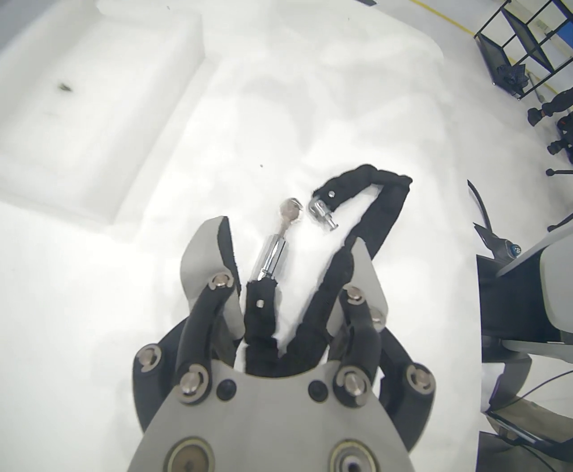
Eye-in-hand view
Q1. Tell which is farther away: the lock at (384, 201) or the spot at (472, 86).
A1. The spot at (472, 86).

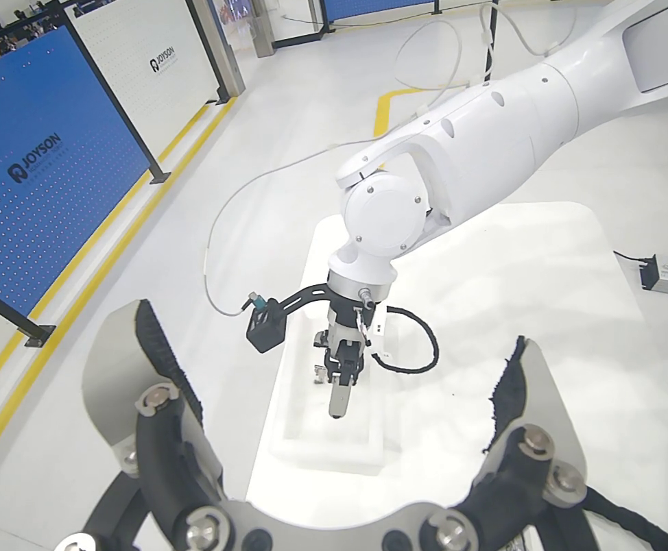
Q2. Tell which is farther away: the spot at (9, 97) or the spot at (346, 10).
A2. The spot at (346, 10).

